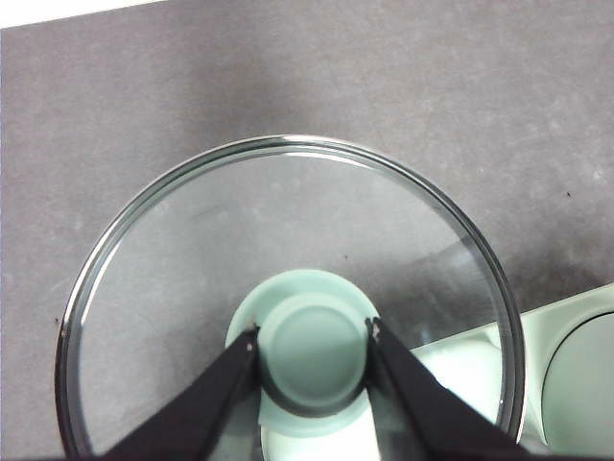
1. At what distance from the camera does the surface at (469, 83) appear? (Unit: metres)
0.436 metres.
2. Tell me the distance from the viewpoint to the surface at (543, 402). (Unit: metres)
0.300 metres.
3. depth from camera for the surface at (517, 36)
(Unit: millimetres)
458 millimetres.
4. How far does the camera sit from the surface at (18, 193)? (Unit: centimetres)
36.1 centimetres.
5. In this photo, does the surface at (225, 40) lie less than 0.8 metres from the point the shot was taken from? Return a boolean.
True
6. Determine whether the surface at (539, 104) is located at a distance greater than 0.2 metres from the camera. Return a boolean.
True
